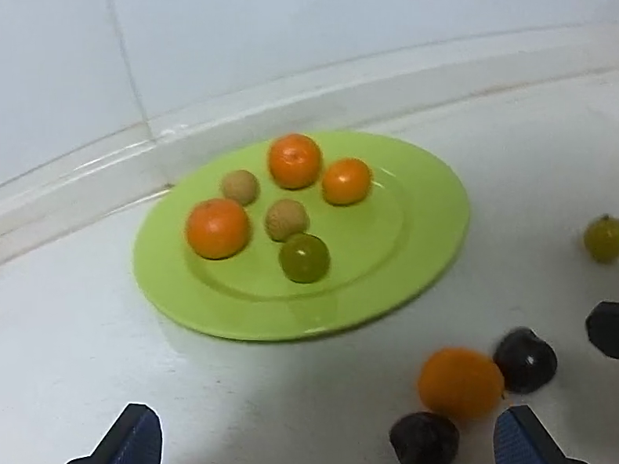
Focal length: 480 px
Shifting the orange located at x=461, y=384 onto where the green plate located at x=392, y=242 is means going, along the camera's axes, 1 inch left, 3 inches up and 4 inches forward.
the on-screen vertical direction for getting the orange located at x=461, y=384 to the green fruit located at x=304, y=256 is up
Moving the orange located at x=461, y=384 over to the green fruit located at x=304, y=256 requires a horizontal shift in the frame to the left.
